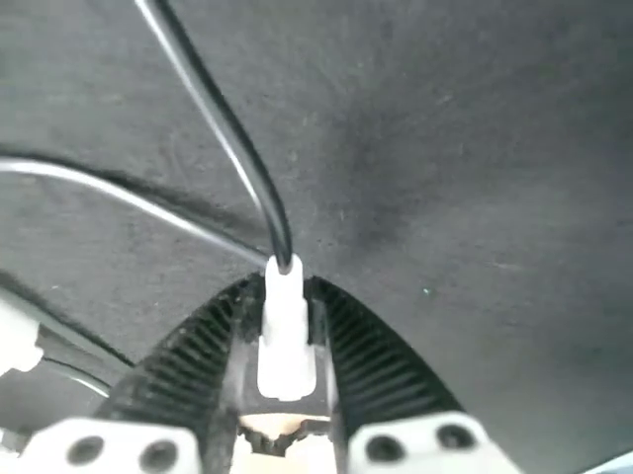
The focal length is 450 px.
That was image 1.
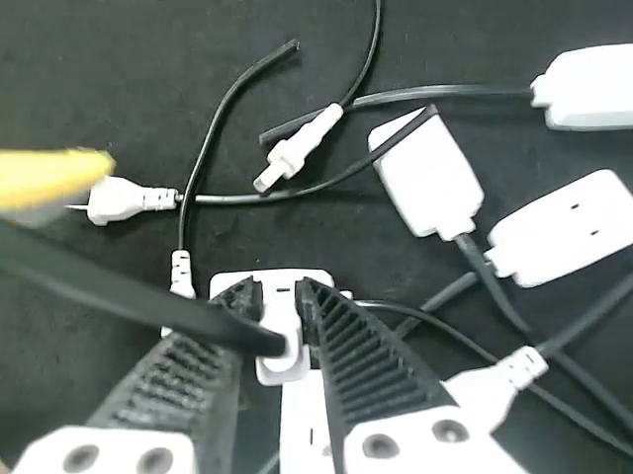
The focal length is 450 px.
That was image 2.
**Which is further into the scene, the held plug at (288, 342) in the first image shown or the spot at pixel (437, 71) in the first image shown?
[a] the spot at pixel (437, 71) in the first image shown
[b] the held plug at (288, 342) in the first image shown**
[b]

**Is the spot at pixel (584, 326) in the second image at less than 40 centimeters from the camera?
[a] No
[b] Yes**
[b]

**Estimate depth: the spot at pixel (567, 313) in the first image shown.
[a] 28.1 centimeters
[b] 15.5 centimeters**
[b]

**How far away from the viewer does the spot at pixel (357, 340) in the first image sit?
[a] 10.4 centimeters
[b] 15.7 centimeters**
[a]

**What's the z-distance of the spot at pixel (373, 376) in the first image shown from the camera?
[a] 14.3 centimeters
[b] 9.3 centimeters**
[b]

